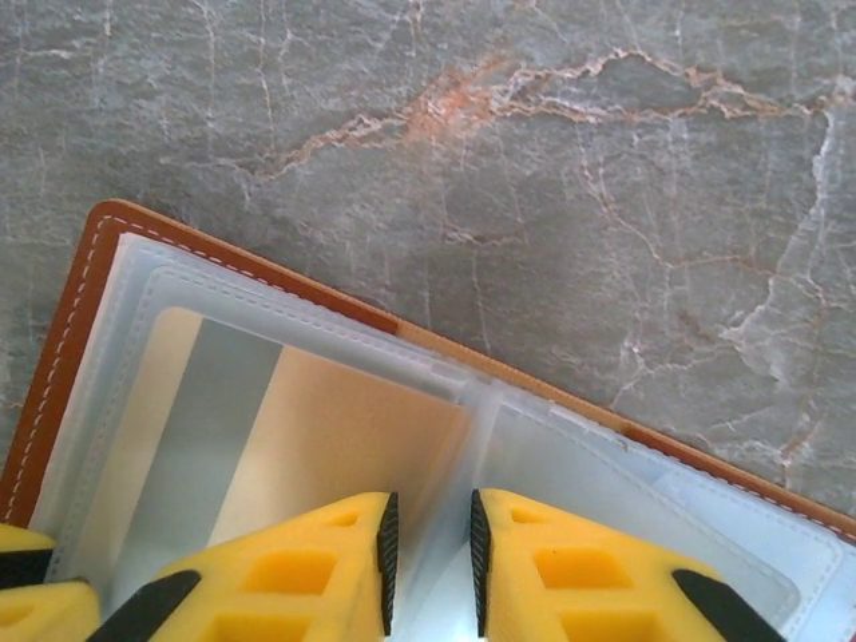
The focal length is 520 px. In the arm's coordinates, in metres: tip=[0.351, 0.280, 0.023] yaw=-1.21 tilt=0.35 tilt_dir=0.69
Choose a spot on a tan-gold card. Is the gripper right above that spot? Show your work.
Tan-gold card: pixel (335, 440)
Where the gripper would land: (435, 513)
Gap right in the image ~ -0.017 m
Gap up in the image ~ 0.014 m
Image right, in the arm's axes = (cos(yaw), sin(yaw)) = (cos(-1.21), sin(-1.21)) = (0.353, -0.936)
Image up, in the arm's axes = (-sin(yaw), cos(yaw)) = (0.936, 0.353)
Move = gap right * image right + gap up * image up = -0.017 * (0.353, -0.936) + 0.014 * (0.936, 0.353) = (0.007, 0.021) m
New position = tip + move = (0.351, 0.280) + (0.007, 0.021) = (0.358, 0.301) m
Distance to move = sqrt(0.007**2 + 0.021**2) = 0.022 m
Lined up (within 0.02 m)? 0.022 >= 0.02, so no
